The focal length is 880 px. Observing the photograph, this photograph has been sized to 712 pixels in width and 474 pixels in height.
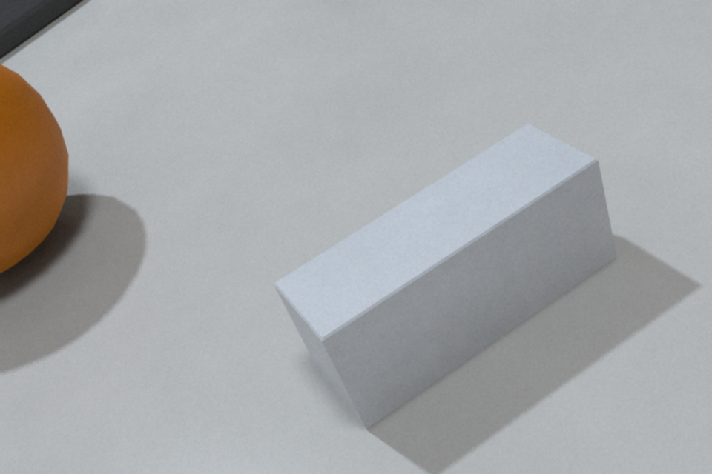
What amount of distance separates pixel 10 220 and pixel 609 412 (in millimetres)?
179

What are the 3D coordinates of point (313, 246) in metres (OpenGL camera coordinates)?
(-0.012, -0.003, -0.248)

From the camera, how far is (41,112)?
274 mm

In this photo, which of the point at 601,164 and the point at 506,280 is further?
the point at 601,164

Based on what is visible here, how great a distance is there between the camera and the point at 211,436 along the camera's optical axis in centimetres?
20.5

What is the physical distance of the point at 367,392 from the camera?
18.6cm

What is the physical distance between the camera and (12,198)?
259mm

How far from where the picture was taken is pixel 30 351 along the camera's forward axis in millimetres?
253

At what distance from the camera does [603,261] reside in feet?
0.671

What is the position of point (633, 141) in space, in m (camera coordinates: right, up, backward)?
(0.075, 0.026, -0.237)

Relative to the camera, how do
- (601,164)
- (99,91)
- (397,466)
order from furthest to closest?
(99,91), (601,164), (397,466)

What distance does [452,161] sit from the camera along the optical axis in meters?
0.257

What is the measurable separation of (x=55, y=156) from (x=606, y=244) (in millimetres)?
170

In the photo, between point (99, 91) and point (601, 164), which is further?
point (99, 91)

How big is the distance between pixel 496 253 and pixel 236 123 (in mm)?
156

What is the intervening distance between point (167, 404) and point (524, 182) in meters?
0.102

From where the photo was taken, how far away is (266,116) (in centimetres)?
31.4
